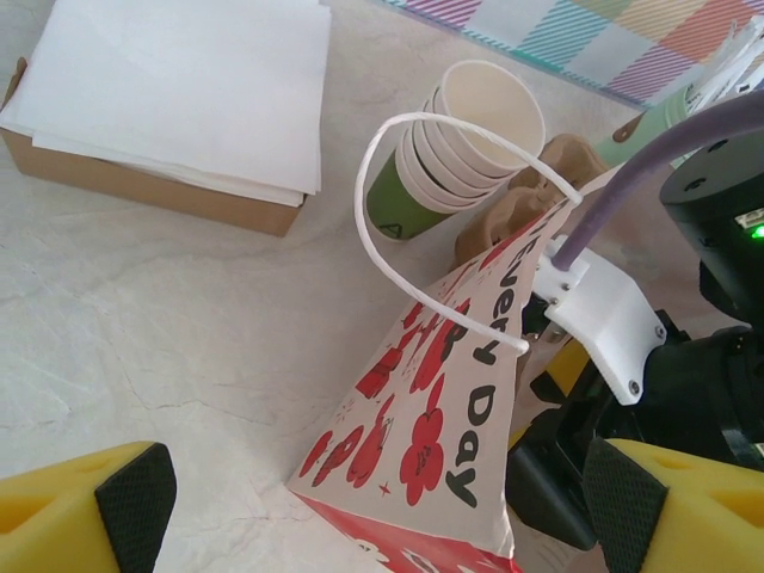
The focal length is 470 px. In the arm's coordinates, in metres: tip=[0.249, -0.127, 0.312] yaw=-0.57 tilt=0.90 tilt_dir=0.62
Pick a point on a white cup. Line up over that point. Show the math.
White cup: pixel (479, 92)
Where the gripper would land: (203, 464)
Offset right in the image ≈ 0.143 m
Offset up in the image ≈ 0.255 m
Image right, in the arm's axes = (cos(yaw), sin(yaw)) = (cos(-0.57), sin(-0.57)) = (0.842, -0.540)
Image up, in the arm's axes = (-sin(yaw), cos(yaw)) = (0.540, 0.842)
Move = offset right × image right + offset up × image up = 0.143 × (0.842, -0.540) + 0.255 × (0.540, 0.842) = (0.258, 0.137) m
Target = tip + move = (0.249, -0.127) + (0.258, 0.137) = (0.507, 0.010) m
Distance to move = √(0.258² + 0.137²) = 0.292 m
Lined up already (within 0.02 m)? 0.292 ≥ 0.02, so no
